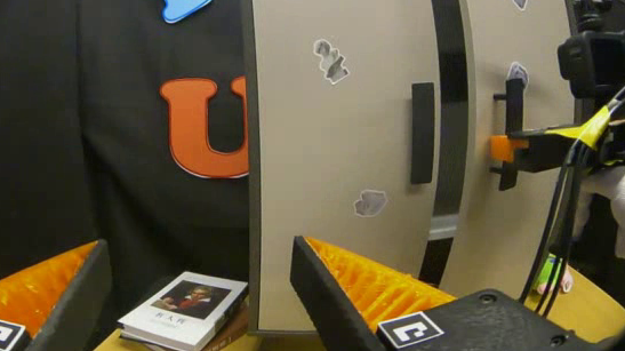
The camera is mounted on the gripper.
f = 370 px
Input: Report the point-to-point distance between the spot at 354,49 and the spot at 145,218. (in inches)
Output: 36.5 inches
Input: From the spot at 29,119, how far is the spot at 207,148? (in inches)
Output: 20.6 inches
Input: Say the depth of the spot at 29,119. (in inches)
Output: 30.2 inches
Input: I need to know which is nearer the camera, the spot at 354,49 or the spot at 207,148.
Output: The spot at 354,49
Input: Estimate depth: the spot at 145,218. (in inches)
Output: 42.2 inches
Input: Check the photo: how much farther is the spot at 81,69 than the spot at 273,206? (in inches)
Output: 16.9 inches
